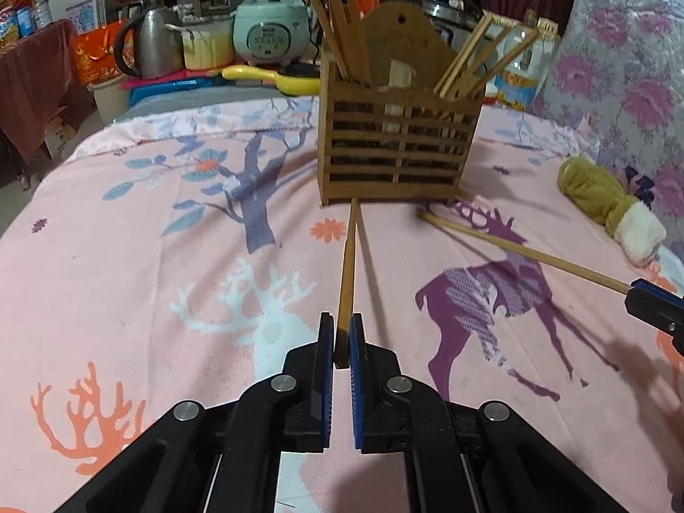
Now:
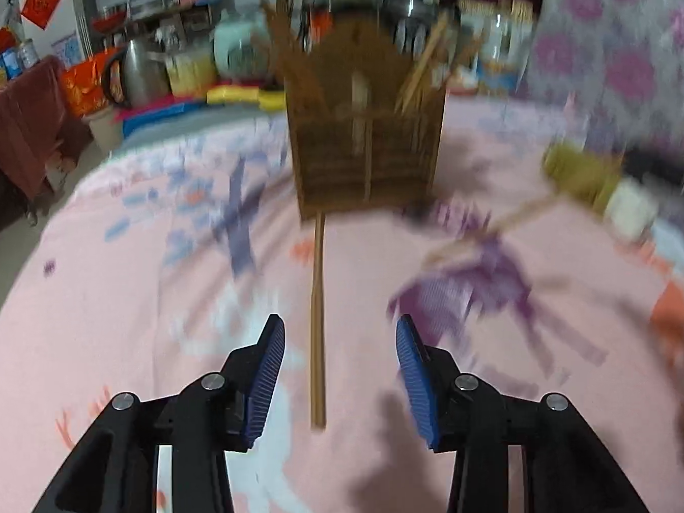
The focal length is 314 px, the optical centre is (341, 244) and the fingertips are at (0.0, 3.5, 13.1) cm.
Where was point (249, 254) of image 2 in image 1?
[265, 229]
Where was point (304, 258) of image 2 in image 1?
[326, 239]
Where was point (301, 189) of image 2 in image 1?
[325, 167]
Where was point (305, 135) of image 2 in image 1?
[339, 111]
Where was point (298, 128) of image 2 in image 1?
[334, 102]
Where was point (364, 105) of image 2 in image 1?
[403, 86]
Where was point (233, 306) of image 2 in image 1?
[247, 283]
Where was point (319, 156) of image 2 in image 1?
[350, 135]
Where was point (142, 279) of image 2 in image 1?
[142, 246]
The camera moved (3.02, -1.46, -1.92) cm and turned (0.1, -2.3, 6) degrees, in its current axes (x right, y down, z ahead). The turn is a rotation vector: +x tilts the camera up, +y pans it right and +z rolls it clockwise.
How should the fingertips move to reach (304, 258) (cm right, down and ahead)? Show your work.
Same point in image 1: (326, 239)
Lens distortion: small
Corrected for the turn = (326, 239) rotated by (-0.1, 2.3, -6) degrees = (338, 240)
Disparity in x = 338 − 304 = 34 px
Pixels from centre = 338 − 341 = -3 px
Depth = (focal length × move right − pixels from centre × move ahead) / disparity = (314 × 3.02 − (-3) × (-1.92)) / 34 = (948.28 − 5.76) / 34 = 942.52 / 34 = 27.7 cm
Right of the camera = (x − centre x) × depth / focal length = (304 − 341) × 27.7 / 314 = -3.3 cm
Down from the camera = (y − centre y) × depth / focal length = (258 − 244) × 27.7 / 314 = 1.2 cm
Offset = (right, down, depth) − fingertips = (-3.3, 1.2, 27.7) − (0.0, 3.5, 13.1) = (-3.3, -2.3, 14.6) cm
Would the fingertips close on that exact spot? no
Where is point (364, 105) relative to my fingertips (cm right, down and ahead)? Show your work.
Same point in image 1: (403, 86)
Lens distortion: too large to triangulate
Depth ≈ 25.1 cm
Right of the camera ≈ 1.9 cm
Down from the camera ≈ -12.0 cm
Offset = (right, down, depth) − fingertips = (1.9, -12.0, 25.1) − (0.0, 3.5, 13.1) = (1.9, -15.5, 12.0) cm
Would the fingertips close on that exact spot? no
